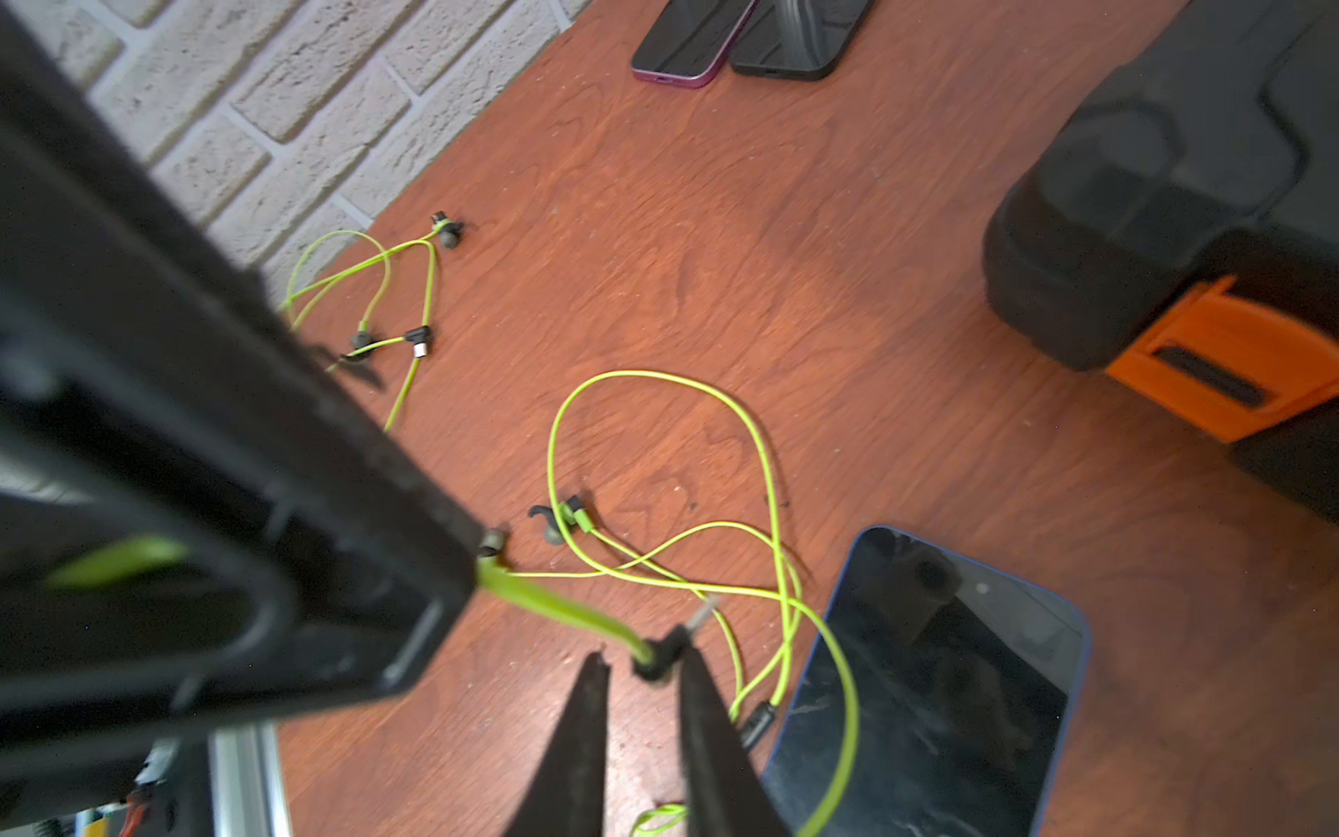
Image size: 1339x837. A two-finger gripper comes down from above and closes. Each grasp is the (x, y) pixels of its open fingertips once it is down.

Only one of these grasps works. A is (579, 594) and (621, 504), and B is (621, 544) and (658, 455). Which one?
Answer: A

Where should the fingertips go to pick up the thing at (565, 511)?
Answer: [[510, 575], [640, 492]]

